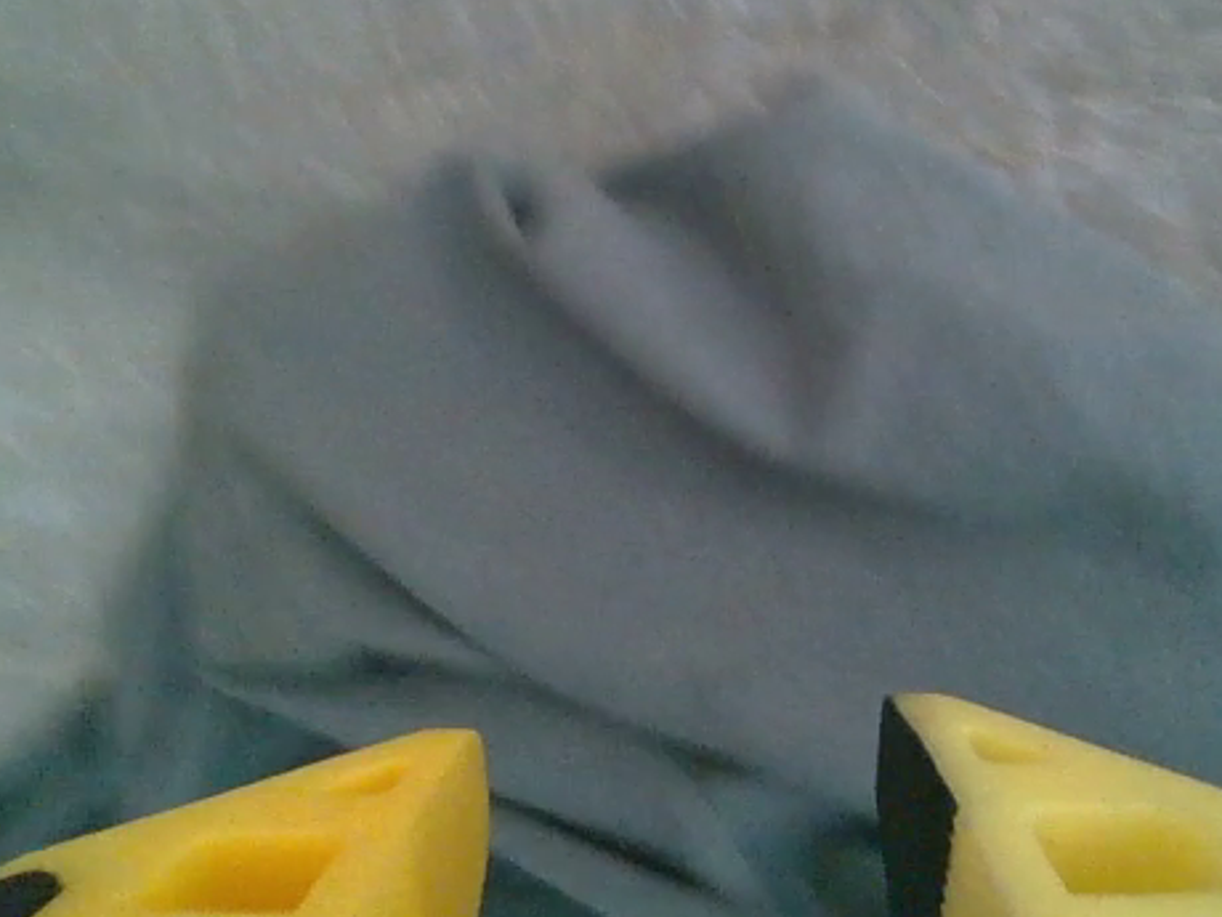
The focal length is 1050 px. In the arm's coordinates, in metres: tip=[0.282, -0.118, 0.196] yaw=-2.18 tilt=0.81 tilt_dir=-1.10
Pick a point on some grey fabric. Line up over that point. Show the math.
Grey fabric: at (410, 535)
Going straight down, the gripper lands at: (361, 672)
Error right in the picture ≈ 0.009 m
Error up in the picture ≈ 0.032 m
Picture right, in the arm's axes = (cos(yaw), sin(yaw)) = (cos(-2.18), sin(-2.18)) = (-0.572, -0.820)
Picture up, in the arm's axes = (-sin(yaw), cos(yaw)) = (0.820, -0.572)
Move = error right · picture right + error up · picture up = 0.009 · (-0.572, -0.820) + 0.032 · (0.820, -0.572) = (0.021, -0.026) m
Goal = tip + move = (0.282, -0.118) + (0.021, -0.026) = (0.303, -0.144) m
Distance to move = √(0.021² + (-0.026)²) = 0.033 m
Lined up before moving (within 0.02 m)? 0.033 ≥ 0.02, so no
